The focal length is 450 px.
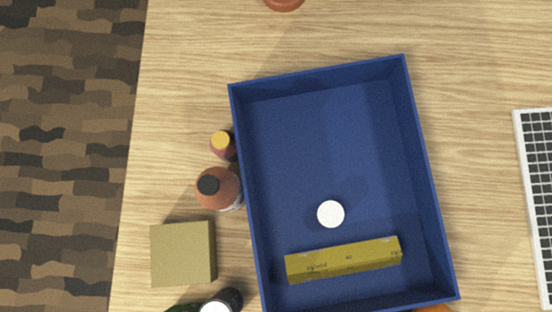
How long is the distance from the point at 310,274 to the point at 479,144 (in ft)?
1.295

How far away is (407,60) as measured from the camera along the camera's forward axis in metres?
0.861

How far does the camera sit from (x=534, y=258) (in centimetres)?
79.1

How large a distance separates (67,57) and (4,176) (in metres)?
0.473

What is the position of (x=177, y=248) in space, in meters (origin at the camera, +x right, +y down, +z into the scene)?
(-0.164, 0.155, 0.772)

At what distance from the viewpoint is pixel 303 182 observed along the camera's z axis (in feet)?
2.744

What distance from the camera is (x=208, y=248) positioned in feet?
2.524

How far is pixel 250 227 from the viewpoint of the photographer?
2.343ft

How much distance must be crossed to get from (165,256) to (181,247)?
3.1 centimetres

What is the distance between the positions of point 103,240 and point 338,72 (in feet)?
3.744

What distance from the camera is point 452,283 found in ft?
2.265

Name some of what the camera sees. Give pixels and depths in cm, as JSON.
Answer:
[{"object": "bottle", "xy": [219, 190], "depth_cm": 66.3}, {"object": "box", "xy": [183, 254], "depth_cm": 77.0}]

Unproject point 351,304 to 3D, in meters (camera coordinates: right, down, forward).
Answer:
(0.129, 0.251, 0.770)

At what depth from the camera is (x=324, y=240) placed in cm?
81.9

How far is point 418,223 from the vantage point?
2.667 ft
